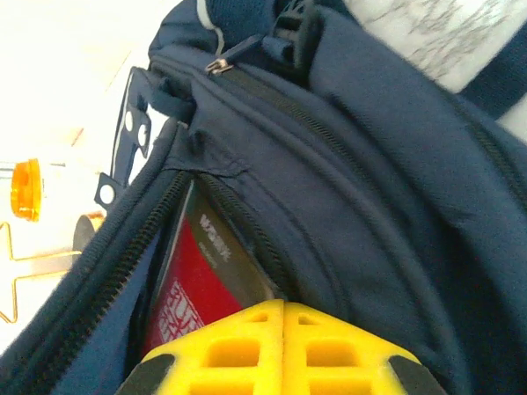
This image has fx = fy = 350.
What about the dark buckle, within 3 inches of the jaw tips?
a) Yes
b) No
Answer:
b)
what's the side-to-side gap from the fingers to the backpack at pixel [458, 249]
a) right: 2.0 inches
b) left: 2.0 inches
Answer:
a)
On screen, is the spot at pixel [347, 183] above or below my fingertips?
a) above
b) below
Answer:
a)
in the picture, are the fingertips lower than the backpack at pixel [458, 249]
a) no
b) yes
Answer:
b)
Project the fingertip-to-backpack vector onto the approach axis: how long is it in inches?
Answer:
0.5 inches
